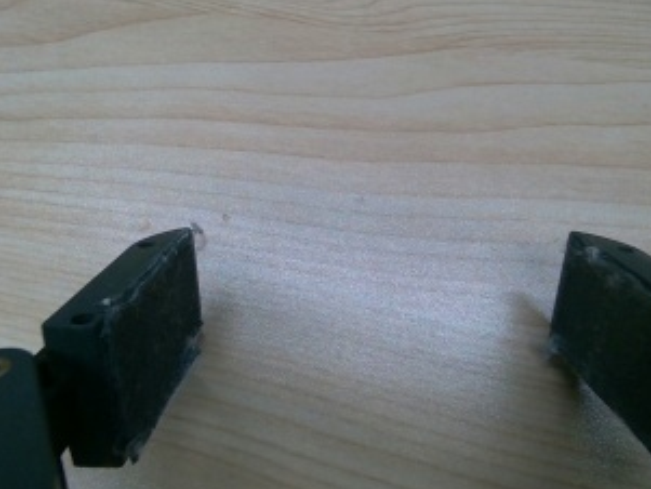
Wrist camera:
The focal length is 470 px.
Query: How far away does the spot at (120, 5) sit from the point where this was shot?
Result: 15.2 centimeters
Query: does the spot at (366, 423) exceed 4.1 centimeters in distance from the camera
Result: yes
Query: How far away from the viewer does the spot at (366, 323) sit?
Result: 10.2 centimeters
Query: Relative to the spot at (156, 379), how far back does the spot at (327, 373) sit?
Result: 2.3 centimeters
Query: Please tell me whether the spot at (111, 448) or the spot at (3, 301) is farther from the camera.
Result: the spot at (3, 301)
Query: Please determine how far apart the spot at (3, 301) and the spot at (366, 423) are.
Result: 8.4 centimeters
